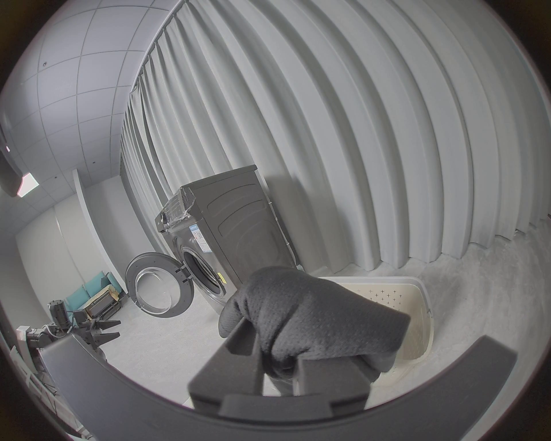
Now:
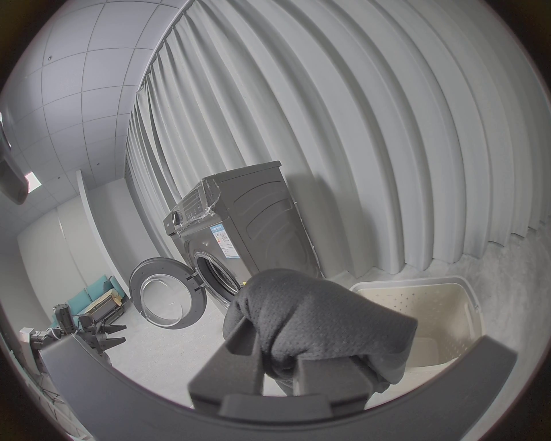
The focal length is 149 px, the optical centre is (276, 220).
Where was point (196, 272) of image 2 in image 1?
[184, 265]
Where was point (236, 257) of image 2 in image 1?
[209, 251]
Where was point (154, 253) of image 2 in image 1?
[148, 248]
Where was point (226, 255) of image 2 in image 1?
[203, 250]
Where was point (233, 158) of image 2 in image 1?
[219, 160]
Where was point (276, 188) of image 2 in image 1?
[250, 190]
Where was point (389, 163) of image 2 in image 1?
[361, 165]
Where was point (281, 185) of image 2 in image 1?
[255, 188]
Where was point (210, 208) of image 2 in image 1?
[186, 211]
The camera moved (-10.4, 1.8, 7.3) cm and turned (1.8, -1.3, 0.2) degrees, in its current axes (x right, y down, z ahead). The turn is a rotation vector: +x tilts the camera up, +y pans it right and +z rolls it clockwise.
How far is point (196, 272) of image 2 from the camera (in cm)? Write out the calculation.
Match in image 1: (184, 265)
Lens distortion: too large to triangulate
Estimated depth ≈ 73.2 cm
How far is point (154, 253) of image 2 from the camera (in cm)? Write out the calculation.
Match in image 1: (148, 248)
Lens distortion: too large to triangulate
Estimated depth ≈ 328.8 cm
